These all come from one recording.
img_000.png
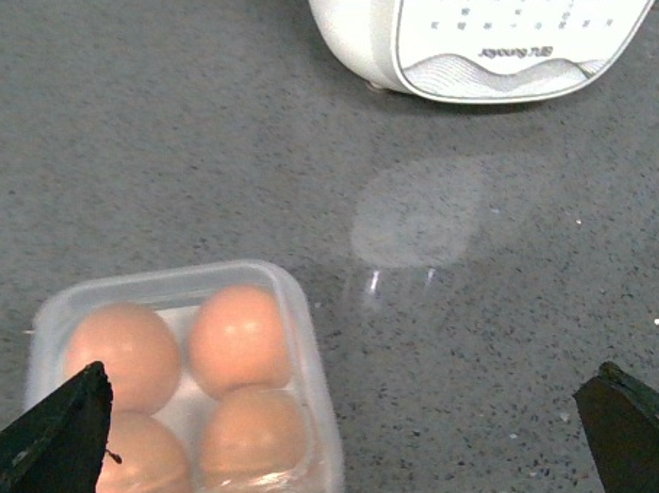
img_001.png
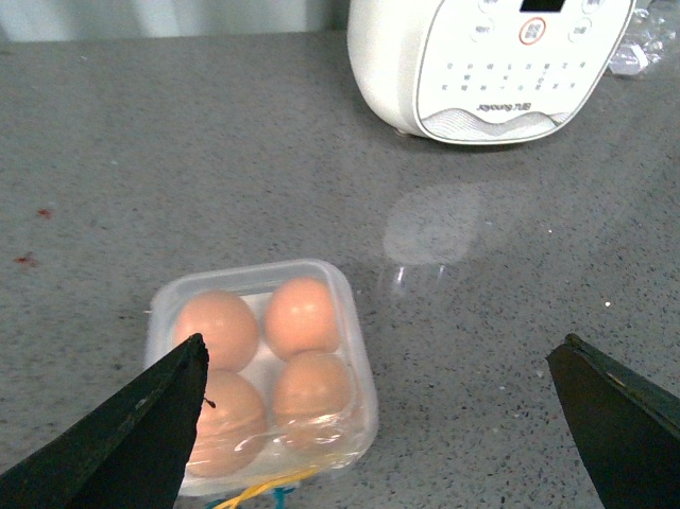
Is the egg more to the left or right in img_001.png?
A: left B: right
A: left
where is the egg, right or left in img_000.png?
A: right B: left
B: left
